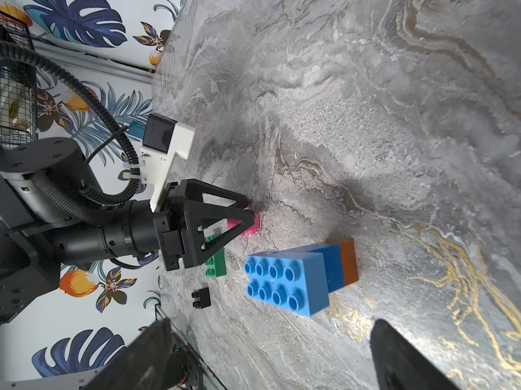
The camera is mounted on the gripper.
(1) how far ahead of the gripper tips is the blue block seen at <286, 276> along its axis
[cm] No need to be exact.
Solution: Around 5 cm.
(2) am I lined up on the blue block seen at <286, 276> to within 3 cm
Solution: Yes.
